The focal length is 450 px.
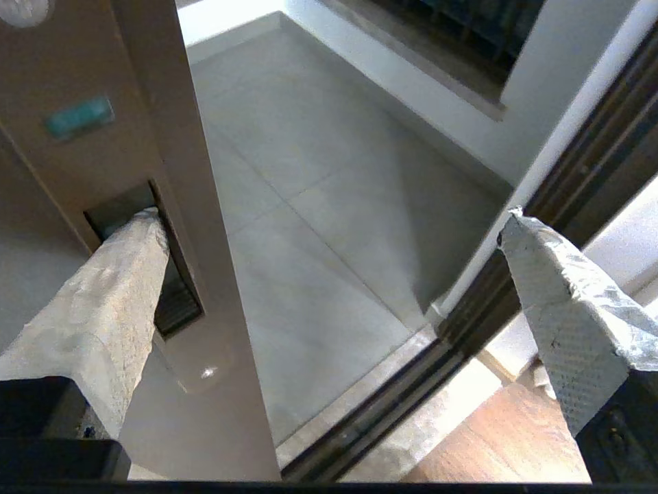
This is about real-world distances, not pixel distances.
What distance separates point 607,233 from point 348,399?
75.5 cm

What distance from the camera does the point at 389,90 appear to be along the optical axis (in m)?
1.751

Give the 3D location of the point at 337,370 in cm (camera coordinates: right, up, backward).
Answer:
(2.2, -34.8, -125.2)

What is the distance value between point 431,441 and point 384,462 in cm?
13.5

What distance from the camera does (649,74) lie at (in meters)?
0.567

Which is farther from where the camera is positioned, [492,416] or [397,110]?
[397,110]

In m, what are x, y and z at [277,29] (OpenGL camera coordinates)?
(-0.235, 0.992, -2.020)

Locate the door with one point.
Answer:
(77, 165)

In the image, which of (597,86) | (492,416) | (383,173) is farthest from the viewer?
(383,173)

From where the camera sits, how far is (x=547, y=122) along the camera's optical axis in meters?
1.329

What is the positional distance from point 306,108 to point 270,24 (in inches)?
21.82

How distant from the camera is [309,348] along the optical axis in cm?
127.5

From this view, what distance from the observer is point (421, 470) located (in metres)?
1.104

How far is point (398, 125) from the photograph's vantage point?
1767mm

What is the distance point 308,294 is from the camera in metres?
1.362

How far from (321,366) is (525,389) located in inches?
22.00

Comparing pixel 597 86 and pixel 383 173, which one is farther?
pixel 383 173

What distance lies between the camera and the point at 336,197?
156.2 cm
